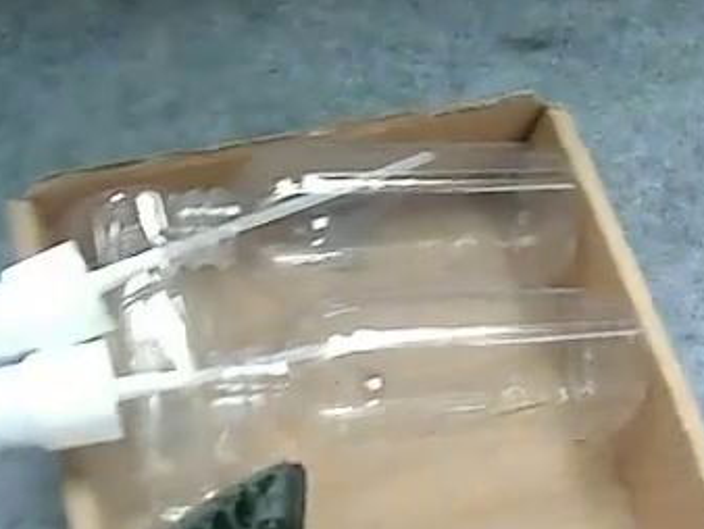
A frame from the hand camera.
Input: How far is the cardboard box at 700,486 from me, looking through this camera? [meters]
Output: 0.231 m.
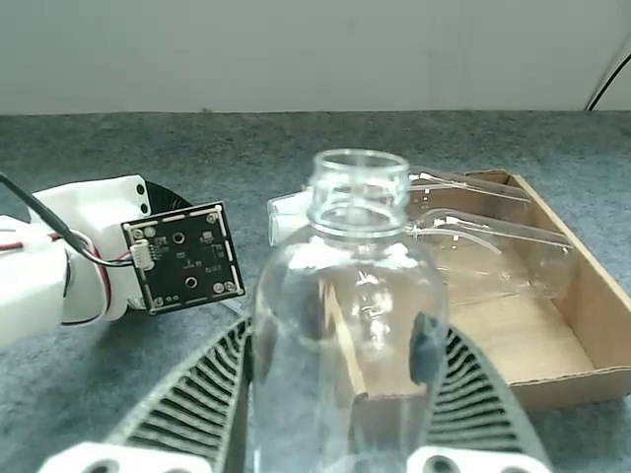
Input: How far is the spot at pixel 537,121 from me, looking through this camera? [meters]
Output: 0.482 m.
